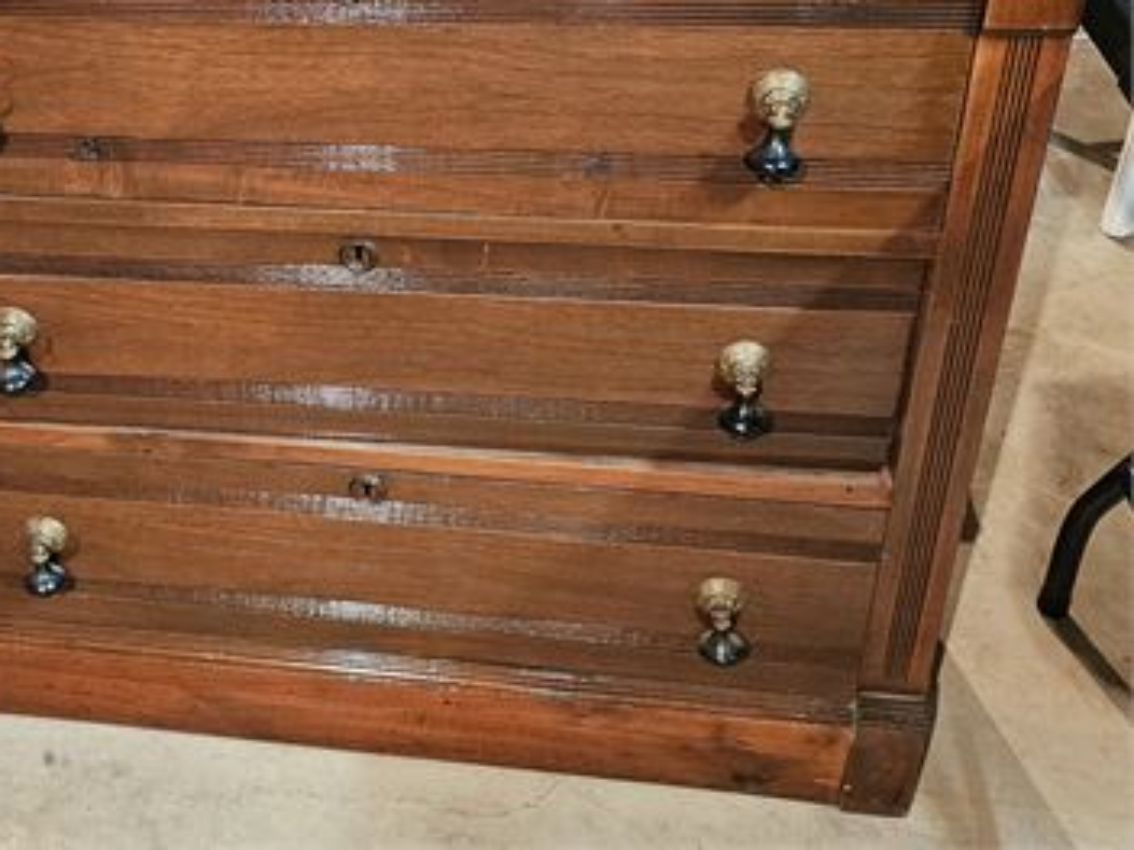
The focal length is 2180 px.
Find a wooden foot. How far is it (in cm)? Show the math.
Location: (886, 751)
Opposite edges: (867, 812), (906, 696)
Apparent span = √((906 - 867)² + (812 - 696)²) = 122 px
Physical span ≈ 9.7 cm
Distance from the camera = focal length · physical span / apparent span = 2180 · 9.7 / 122 = 173.3 cm
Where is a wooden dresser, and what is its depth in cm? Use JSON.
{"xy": [421, 298], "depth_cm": 162.8}
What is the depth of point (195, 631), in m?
1.824
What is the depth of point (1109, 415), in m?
2.222
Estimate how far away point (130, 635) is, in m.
1.830
